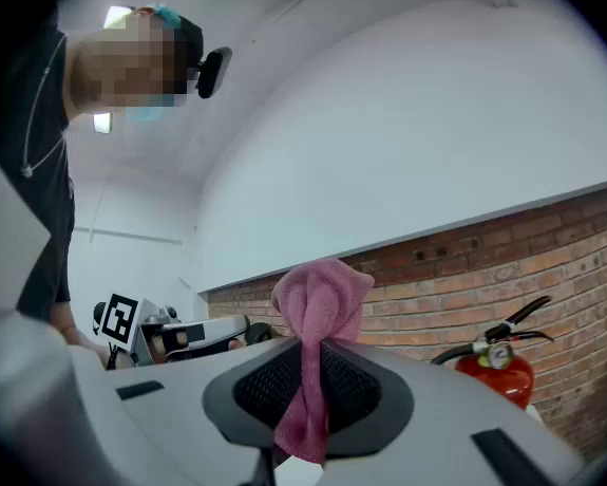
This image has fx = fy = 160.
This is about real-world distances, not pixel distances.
Going straight from the spot at (x=260, y=243) to the spot at (x=387, y=146) covers 76.3 cm.
Judging by eye, the spot at (x=332, y=339) is 9.2 cm from the camera.
Of the pair the spot at (x=250, y=206) and the spot at (x=370, y=124), the one farther out is the spot at (x=250, y=206).
The z-distance from the camera to the spot at (x=260, y=243) is 89.7 cm.
